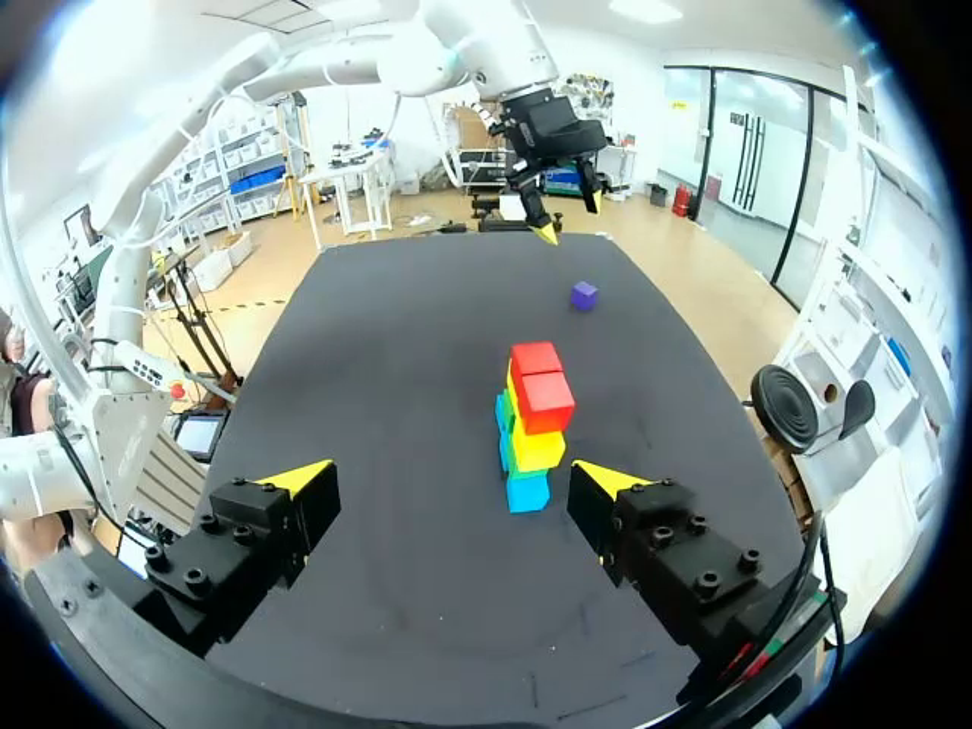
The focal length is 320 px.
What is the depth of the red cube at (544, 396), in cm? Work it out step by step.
Real span: about 3.9 cm
Opposite edges: (541, 374), (550, 431)
Apparent span = sqrt((550 - 541)^2 + (431 - 374)^2) = 58 px
Distance from the camera = focal length * real span / apparent span = 320 * 3.9 / 58 = 21.5 cm
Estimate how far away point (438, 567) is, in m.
0.22
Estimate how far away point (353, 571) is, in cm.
21.1
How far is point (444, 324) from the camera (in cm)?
45.0
